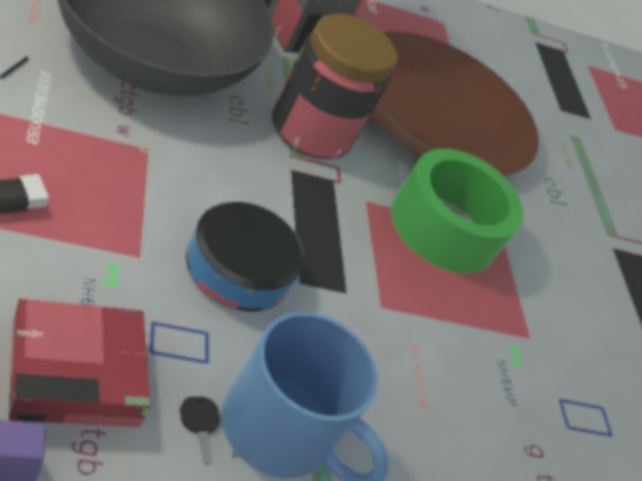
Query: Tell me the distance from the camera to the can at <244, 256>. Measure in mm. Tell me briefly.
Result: Close to 662 millimeters.
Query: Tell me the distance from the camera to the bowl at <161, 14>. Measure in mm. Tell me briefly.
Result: Close to 864 millimeters.
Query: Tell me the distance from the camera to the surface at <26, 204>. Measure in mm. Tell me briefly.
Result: Close to 643 millimeters.
